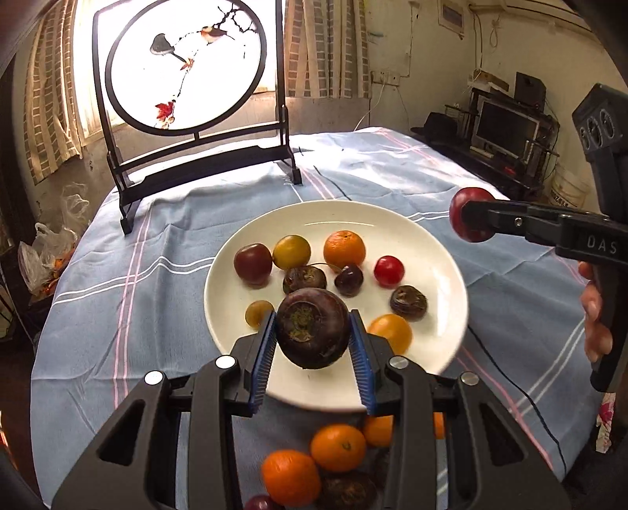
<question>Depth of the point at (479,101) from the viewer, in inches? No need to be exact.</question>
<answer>roughly 42 in</answer>
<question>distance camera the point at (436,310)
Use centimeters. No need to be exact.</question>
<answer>roughly 21 cm</answer>
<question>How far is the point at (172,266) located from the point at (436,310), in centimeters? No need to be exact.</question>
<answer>roughly 31 cm</answer>
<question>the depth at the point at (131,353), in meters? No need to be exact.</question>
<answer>roughly 0.18 m</answer>
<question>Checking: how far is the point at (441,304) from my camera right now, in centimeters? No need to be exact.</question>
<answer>roughly 21 cm</answer>
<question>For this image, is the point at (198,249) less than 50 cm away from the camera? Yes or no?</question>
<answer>yes</answer>
